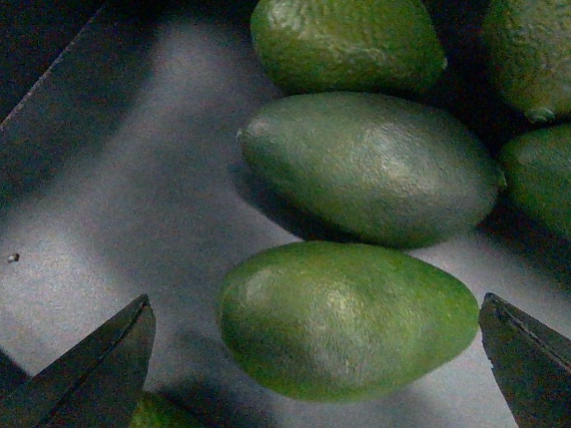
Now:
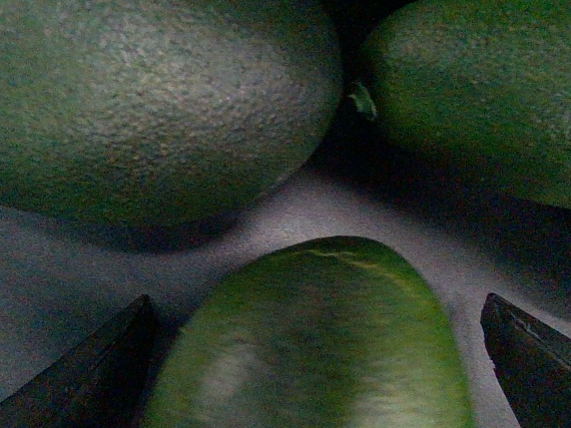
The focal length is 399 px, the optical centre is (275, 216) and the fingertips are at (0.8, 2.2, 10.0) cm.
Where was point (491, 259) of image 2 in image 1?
[569, 288]
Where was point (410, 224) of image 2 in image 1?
[512, 257]
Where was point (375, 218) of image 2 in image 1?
[491, 252]
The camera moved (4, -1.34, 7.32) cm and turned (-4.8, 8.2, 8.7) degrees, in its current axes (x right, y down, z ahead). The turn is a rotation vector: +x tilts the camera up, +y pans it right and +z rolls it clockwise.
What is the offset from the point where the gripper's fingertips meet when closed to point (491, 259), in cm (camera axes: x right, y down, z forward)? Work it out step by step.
Match in image 1: (569, 288)
Lens distortion: small
Corrected for the turn = (569, 288) rotated by (4.8, -8.2, -8.7) degrees = (492, 212)
Parallax in y = 212 - 259 = -47 px
Pixels from centre = 212 - 216 = -4 px
Depth = (focal length × move down - pixels from centre × move ahead) / parallax = (399 × (-1.34) - (-4) × 7.32) / (-47) = (-534.66 - (-29.28)) / (-47) = -505.38 / (-47) = 10.8 cm
Right of the camera = (x - centre x) × depth / focal length = (491 - 275) × 10.8 / 399 = 5.8 cm
Down from the camera = (y - centre y) × depth / focal length = (259 - 216) × 10.8 / 399 = 1.2 cm
From the fingertips = (right, down, depth) - fingertips = (5.8, 1.2, 10.8) - (0.8, 2.2, 10.0) = (5.0, -1.0, 0.8) cm
Is that point where the fingertips would close? no
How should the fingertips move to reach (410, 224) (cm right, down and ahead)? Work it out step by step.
Match in image 1: (512, 257)
Lens distortion: small
Corrected for the turn = (512, 257) rotated by (4.8, -8.2, -8.7) degrees = (441, 192)
Parallax in y = 192 - 224 = -32 px
Pixels from centre = 192 - 216 = -24 px
Depth = (focal length × move down - pixels from centre × move ahead) / parallax = (399 × (-1.34) - (-24) × 7.32) / (-32) = (-534.66 - (-175.68)) / (-32) = -358.98 / (-32) = 11.2 cm
Right of the camera = (x - centre x) × depth / focal length = (410 - 275) × 11.2 / 399 = 3.8 cm
Down from the camera = (y - centre y) × depth / focal length = (224 - 216) × 11.2 / 399 = 0.2 cm
From the fingertips = (right, down, depth) - fingertips = (3.8, 0.2, 11.2) - (0.8, 2.2, 10.0) = (3.0, -2.0, 1.2) cm
Is that point where the fingertips would close? no
